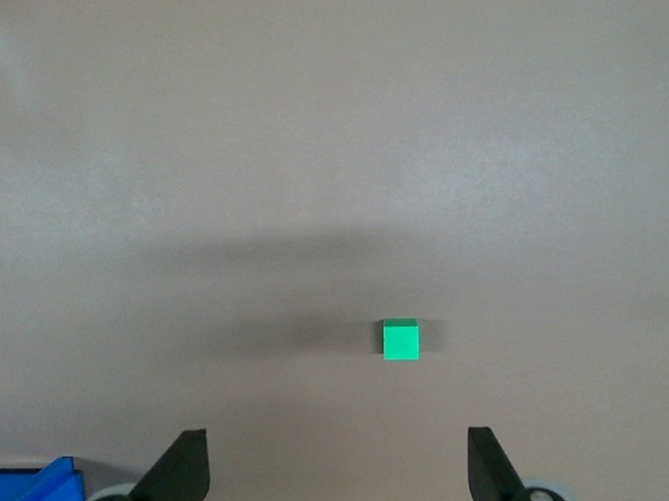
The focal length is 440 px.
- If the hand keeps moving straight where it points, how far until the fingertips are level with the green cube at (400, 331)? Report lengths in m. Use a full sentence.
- The forward offset of the green cube at (400, 331) from the gripper's fingertips along the gripper's axis is 0.284 meters.
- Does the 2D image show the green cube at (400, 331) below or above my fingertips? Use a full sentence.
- The green cube at (400, 331) appears above the fingertips in the 2D image.
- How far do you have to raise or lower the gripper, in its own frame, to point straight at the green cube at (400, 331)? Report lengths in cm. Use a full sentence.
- For the arm to point straight at the green cube at (400, 331), its up/down shift in the tool frame is 3.0 centimeters down.
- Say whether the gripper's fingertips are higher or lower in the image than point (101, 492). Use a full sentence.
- In the image, the gripper's fingertips appear higher than point (101, 492).
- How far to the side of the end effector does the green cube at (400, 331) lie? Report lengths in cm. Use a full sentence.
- Laterally, the green cube at (400, 331) lies away from the gripper tips by 4.6 centimeters right.
